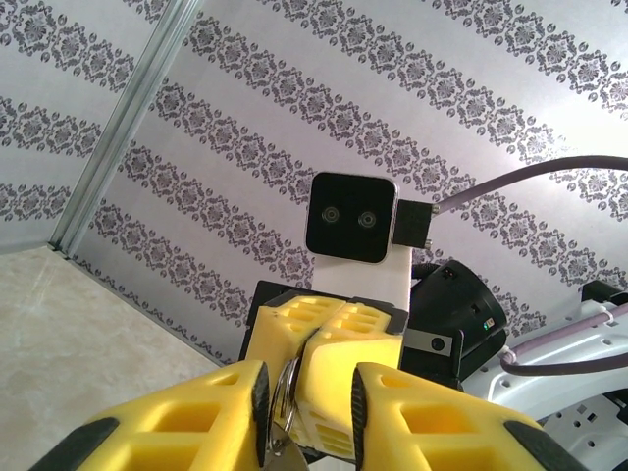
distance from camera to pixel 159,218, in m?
0.753

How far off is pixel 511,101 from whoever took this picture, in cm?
64.1

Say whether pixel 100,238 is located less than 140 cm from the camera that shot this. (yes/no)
yes

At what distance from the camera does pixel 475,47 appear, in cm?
64.0

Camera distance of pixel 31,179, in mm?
631

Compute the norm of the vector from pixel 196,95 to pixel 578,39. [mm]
654

